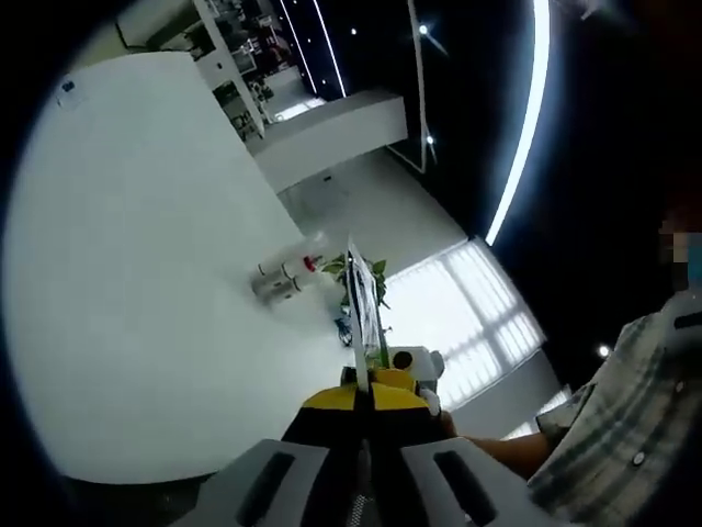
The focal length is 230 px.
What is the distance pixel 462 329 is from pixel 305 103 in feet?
19.690

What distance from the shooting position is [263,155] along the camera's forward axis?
7.550ft

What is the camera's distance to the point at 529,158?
1.327 metres

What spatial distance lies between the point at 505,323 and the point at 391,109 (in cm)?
302.4

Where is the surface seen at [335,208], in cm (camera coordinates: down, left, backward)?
(-104.3, 40.4, -336.2)

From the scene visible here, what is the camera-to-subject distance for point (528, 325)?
2.323 meters

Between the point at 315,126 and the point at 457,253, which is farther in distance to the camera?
the point at 457,253

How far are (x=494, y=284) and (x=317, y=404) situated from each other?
120.14 inches

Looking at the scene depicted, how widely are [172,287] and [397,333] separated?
2.553m

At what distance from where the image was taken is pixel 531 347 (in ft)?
7.230

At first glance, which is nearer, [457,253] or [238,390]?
[238,390]

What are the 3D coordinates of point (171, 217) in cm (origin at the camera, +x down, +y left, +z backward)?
(-8.7, 27.8, -24.5)

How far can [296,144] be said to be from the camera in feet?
7.801

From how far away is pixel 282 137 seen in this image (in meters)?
2.267

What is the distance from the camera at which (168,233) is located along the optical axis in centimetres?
22.9

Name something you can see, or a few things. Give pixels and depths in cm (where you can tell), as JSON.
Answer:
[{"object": "white counter", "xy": [329, 132], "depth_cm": 239.9}, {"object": "white table", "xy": [132, 273]}, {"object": "thin flat packet", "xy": [359, 301]}, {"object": "red cap", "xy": [310, 264], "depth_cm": 49.1}, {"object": "plaid shirt", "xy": [614, 428]}]

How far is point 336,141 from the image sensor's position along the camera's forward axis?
2.542 meters
